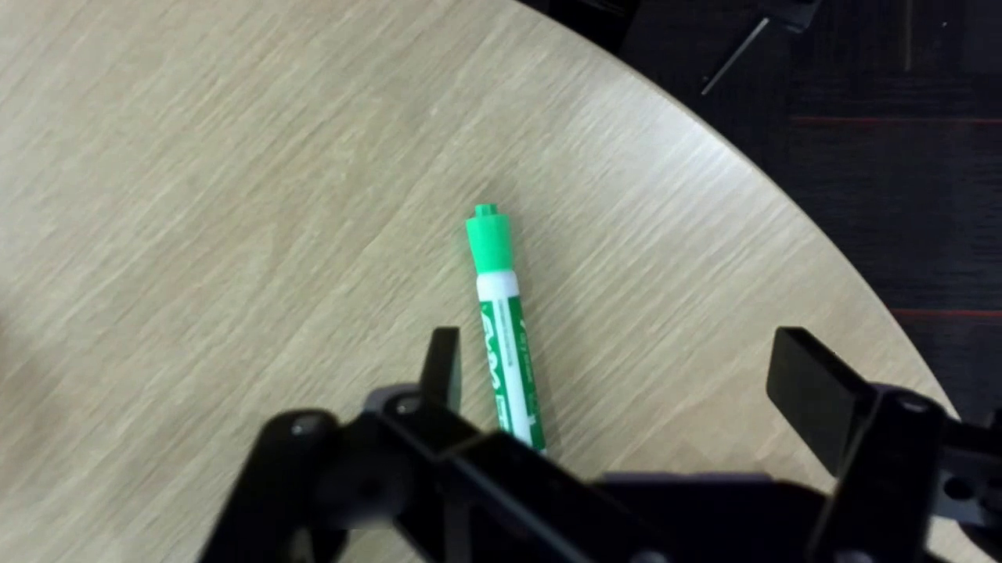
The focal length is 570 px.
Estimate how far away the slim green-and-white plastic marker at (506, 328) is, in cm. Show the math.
Actual size: about 1.6 cm
Edges: (484, 332), (524, 326)
Apparent size = sqrt((524 - 484)^2 + (332 - 326)^2) = 40 px
Distance = focal length * actual size / apparent size = 570 * 1.6 / 40 = 22.8 cm
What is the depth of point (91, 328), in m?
0.237
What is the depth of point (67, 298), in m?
0.236
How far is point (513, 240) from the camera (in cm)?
23.7
